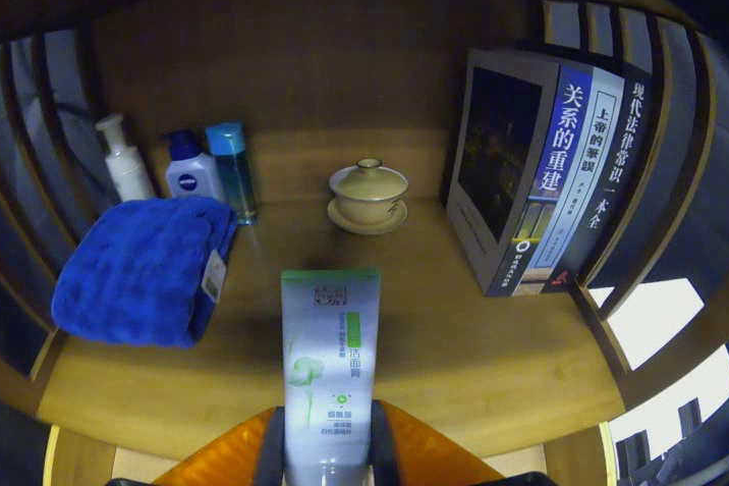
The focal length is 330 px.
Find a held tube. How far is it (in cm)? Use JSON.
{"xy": [329, 377], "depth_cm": 12.3}
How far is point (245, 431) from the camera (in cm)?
11.7
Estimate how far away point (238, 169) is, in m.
0.342
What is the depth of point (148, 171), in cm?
39.4
